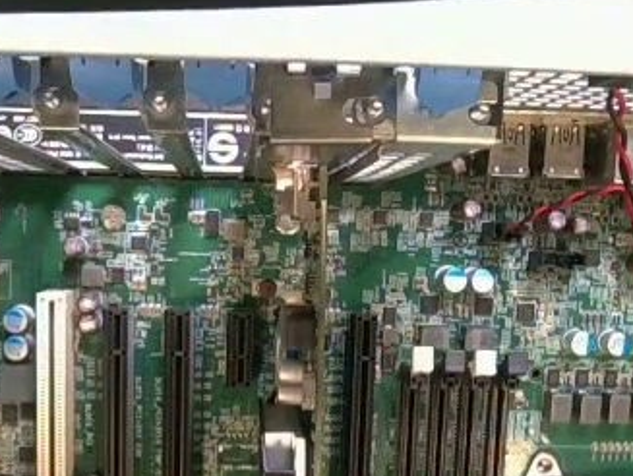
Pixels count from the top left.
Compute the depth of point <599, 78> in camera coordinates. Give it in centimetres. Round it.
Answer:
12 cm
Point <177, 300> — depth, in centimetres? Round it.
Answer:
26 cm
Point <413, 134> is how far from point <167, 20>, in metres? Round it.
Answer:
0.06 m
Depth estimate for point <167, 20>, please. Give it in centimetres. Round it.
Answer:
10 cm
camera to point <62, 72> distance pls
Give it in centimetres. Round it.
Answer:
14 cm
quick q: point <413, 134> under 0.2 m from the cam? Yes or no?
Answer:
yes
